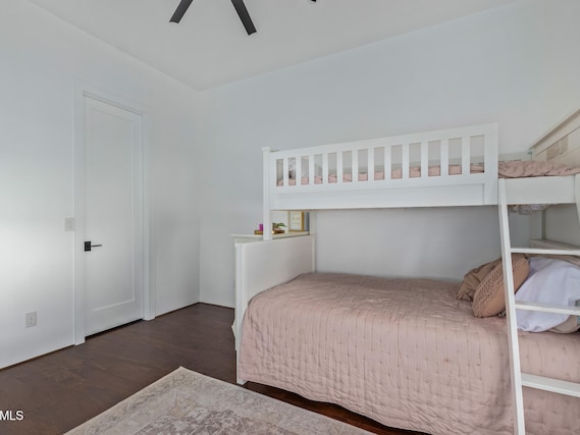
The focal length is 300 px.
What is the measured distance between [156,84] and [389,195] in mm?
2827

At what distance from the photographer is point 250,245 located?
6.50ft

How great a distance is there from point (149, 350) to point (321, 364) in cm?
152

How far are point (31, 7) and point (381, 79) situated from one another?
2.95 m

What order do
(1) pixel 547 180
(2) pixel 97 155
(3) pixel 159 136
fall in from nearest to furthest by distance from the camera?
(1) pixel 547 180 → (2) pixel 97 155 → (3) pixel 159 136

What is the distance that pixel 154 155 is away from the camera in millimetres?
3232

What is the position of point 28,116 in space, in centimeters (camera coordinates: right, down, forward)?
(-200, -77, 221)

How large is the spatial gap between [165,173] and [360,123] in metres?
2.19

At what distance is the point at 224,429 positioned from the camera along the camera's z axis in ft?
4.92

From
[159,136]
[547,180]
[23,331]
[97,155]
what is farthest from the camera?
[159,136]

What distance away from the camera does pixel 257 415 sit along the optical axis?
1.62 meters

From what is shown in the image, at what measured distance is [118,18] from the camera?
95.4 inches

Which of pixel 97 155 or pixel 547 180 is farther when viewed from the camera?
pixel 97 155

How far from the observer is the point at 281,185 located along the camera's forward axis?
227 centimetres

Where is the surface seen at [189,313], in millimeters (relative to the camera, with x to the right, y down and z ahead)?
(-1156, 1093, 3374)

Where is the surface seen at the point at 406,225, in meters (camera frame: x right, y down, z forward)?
(1.05, 0.07, 2.77)

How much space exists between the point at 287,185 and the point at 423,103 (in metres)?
1.50

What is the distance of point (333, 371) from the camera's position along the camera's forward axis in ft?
5.43

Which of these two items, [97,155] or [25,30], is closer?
[25,30]

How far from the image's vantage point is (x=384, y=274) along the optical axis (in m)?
2.85

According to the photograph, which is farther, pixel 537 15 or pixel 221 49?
pixel 221 49

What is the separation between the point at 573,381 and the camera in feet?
4.19

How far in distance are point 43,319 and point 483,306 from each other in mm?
3026
